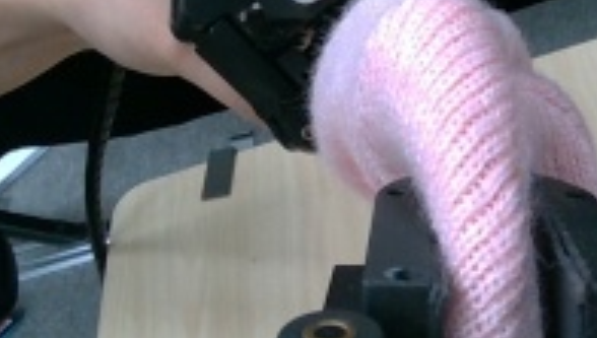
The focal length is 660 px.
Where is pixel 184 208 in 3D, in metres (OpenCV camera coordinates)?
(-0.078, 0.028, 0.491)

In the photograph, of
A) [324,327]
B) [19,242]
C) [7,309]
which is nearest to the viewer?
[324,327]

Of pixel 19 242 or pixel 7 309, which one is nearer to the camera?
pixel 7 309

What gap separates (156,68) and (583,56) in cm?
31.1

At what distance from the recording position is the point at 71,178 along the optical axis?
1595 millimetres

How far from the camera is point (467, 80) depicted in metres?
0.089

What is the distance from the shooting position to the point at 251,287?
1.402 feet

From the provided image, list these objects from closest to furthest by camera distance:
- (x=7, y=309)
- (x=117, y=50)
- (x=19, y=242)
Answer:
1. (x=117, y=50)
2. (x=7, y=309)
3. (x=19, y=242)

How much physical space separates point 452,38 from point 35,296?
1.459 meters

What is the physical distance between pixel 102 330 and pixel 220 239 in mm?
93

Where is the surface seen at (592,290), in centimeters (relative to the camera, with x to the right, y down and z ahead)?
(3.4, 1.4, 7.2)

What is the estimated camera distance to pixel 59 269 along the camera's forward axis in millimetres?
1444

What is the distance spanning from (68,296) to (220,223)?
3.350 ft

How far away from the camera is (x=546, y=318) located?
85 mm

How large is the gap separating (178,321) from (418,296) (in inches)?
14.75

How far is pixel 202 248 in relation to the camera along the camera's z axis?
1.517ft

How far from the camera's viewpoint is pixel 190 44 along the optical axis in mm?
234

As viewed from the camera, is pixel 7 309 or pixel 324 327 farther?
pixel 7 309

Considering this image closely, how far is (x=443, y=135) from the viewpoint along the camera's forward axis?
0.290 ft

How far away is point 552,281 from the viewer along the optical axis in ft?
0.272

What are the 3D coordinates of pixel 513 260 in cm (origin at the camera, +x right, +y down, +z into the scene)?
(2.7, 1.2, 8.0)

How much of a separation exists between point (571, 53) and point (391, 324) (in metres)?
0.428

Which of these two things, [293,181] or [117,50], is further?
[293,181]
